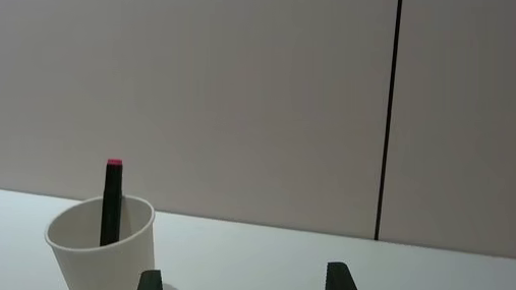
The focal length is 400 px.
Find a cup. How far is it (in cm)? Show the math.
Pixel: (104, 257)
Opposite edges: (63, 276), (153, 237)
Size in pixels = √((153 - 63)² + (276 - 237)²) = 98 px
Actual size ≈ 7.6 cm
Depth = focal length × actual size / size in pixels = 400 × 7.6 / 98 = 31.0 cm
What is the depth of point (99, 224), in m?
0.375
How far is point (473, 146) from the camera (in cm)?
41.2
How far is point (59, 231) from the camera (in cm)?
34.6
